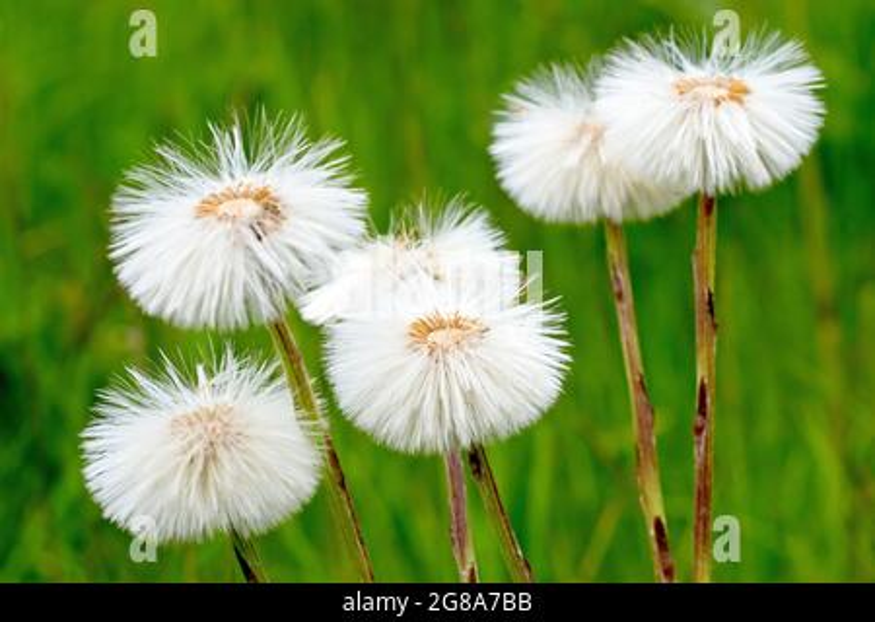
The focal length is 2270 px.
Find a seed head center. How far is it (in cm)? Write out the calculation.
Location: (244, 207)
Opposite edges: (199, 203), (282, 212)
Size in the image = sqrt((282 - 199)**2 + (212 - 203)**2) = 83 px
Physical size ~ 1.5 cm
Depth = focal length * physical size / size in the image = 2270 * 1.5 / 83 = 41.0 cm
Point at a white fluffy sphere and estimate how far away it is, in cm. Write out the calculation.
Location: (234, 226)
Opposite edges: (117, 271), (347, 181)
Size in the image = sqrt((347 - 117)**2 + (271 - 181)**2) = 247 px
Physical size ~ 4.3 cm
Depth = focal length * physical size / size in the image = 2270 * 4.3 / 247 = 39.5 cm
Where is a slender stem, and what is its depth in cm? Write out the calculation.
Location: (704, 381)
Opposite edges: (700, 580), (708, 195)
Size in the image = sqrt((708 - 700)**2 + (580 - 195)**2) = 385 px
Physical size ~ 7.1 cm
Depth = focal length * physical size / size in the image = 2270 * 7.1 / 385 = 41.9 cm
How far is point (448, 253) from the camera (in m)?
0.418
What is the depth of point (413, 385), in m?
0.386
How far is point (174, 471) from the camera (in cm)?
39.5
